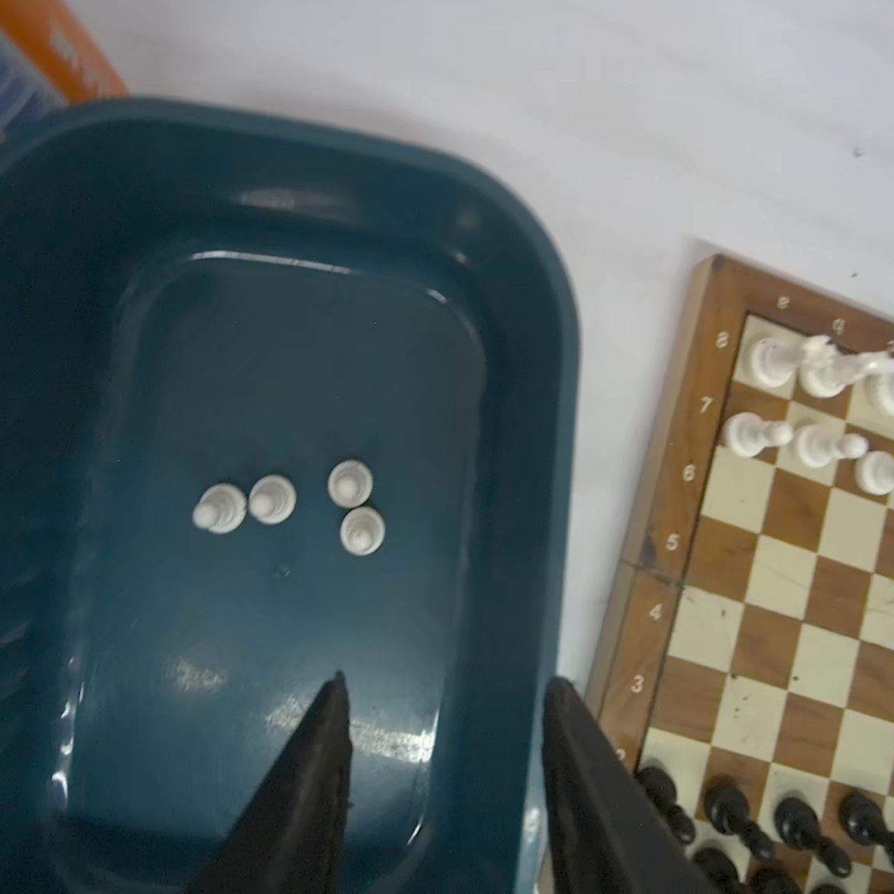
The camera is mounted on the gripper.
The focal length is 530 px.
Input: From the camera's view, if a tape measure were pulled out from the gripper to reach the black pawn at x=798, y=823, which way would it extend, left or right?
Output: Right.
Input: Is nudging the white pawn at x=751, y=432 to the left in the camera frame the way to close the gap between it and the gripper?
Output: Yes.
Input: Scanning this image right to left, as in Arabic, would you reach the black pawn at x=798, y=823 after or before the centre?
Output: Before.
